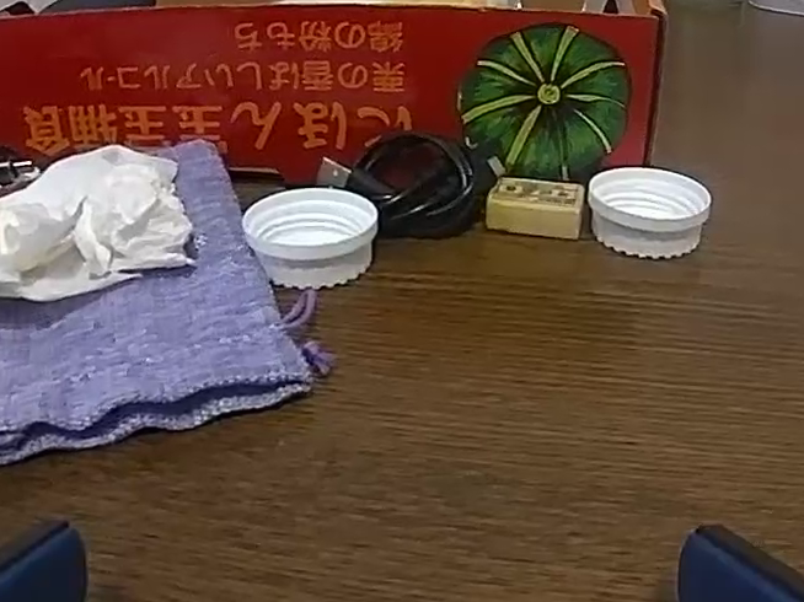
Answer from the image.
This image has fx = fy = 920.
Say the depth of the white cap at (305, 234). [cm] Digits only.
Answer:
27.7
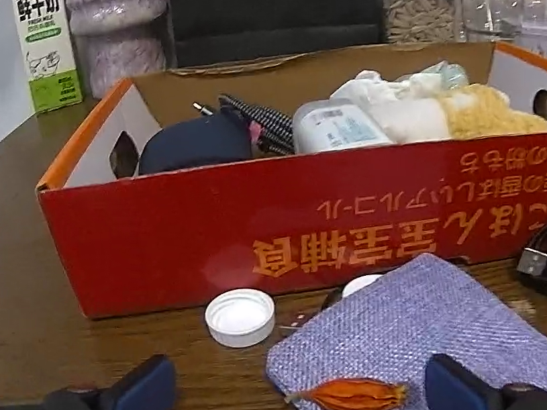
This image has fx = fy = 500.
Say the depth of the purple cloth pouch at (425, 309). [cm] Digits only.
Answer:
20.4
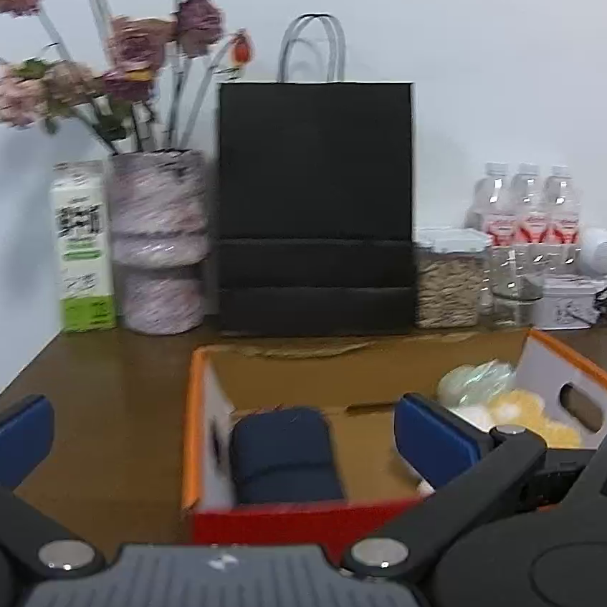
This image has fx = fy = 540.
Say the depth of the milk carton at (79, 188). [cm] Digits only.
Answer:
70.0
